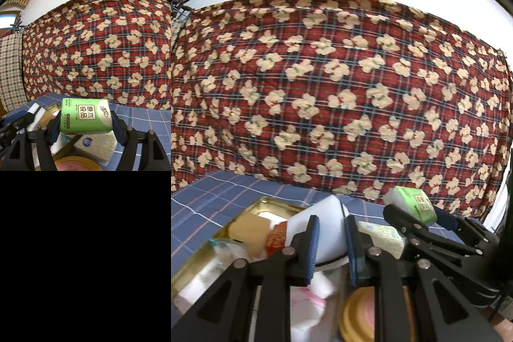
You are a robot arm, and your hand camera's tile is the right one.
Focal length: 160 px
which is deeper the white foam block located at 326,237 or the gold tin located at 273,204 the gold tin
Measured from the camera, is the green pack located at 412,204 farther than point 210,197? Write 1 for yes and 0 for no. 0
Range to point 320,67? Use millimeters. Around 390 mm.
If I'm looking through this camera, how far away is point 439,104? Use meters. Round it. The depth is 0.43 m.
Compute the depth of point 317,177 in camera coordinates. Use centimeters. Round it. Roughly 50 cm from the viewpoint.
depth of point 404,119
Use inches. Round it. I'd estimate 18 in.
